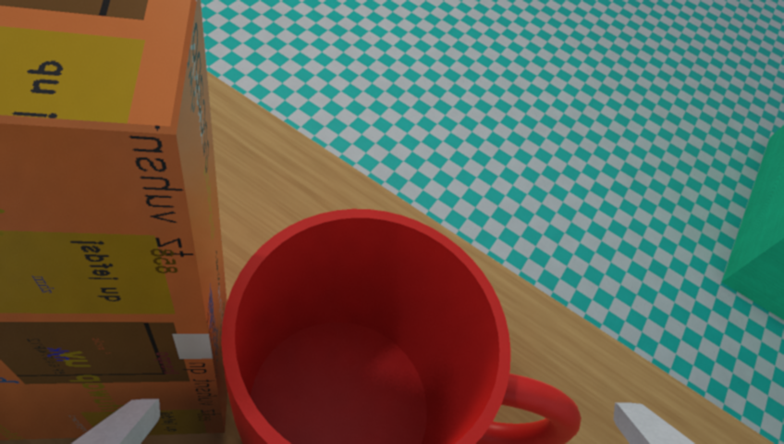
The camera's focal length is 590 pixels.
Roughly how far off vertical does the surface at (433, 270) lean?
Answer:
approx. 1 deg
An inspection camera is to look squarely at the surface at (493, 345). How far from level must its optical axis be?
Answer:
approx. 0 deg
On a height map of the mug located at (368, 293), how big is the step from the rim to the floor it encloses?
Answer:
approx. 7.7 cm
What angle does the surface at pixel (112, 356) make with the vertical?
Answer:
approx. 0 deg
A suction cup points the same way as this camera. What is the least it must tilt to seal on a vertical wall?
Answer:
approx. 55 deg
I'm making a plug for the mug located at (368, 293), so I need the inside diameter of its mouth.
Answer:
approx. 7.8 cm
